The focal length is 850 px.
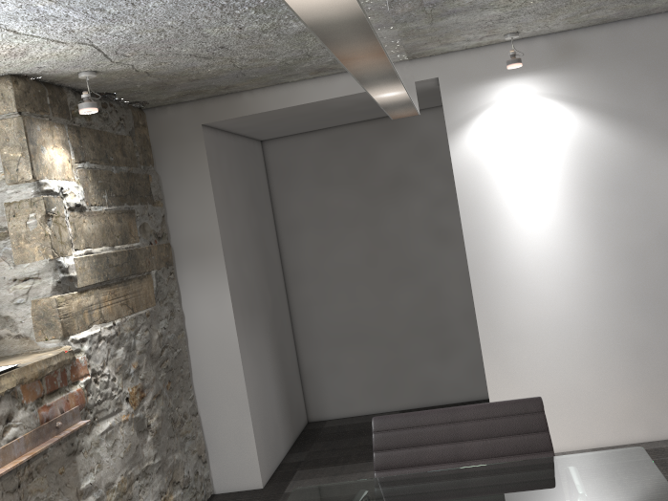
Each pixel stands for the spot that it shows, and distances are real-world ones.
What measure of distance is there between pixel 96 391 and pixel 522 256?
2.21 metres

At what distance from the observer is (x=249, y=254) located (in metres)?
5.16

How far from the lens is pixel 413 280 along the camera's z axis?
5.84m

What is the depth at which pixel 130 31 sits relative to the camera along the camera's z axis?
2929 millimetres

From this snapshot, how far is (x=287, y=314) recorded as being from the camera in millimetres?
5901

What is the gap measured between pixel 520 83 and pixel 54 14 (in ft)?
8.21

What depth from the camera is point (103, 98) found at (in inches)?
160

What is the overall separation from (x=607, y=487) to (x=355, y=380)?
410 centimetres

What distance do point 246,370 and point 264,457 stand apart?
1.70ft

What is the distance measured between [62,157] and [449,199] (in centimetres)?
293

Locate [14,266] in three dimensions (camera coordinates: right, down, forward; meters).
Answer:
(-1.25, 0.06, 3.35)

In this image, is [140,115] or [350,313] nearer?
[140,115]

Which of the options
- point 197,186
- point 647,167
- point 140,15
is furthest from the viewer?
point 197,186

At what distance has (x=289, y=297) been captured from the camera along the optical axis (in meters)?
5.98

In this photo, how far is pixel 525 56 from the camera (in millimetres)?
4312

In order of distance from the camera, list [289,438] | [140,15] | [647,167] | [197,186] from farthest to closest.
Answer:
[289,438]
[197,186]
[647,167]
[140,15]

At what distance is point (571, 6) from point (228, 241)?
2203 mm

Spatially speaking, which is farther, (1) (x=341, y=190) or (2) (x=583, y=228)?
(1) (x=341, y=190)

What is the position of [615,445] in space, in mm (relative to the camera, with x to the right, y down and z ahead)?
(1463, 1009, 4367)

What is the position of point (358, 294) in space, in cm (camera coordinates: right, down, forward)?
(17, 30, 590)

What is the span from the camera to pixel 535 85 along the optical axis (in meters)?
4.31

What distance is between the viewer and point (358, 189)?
586cm
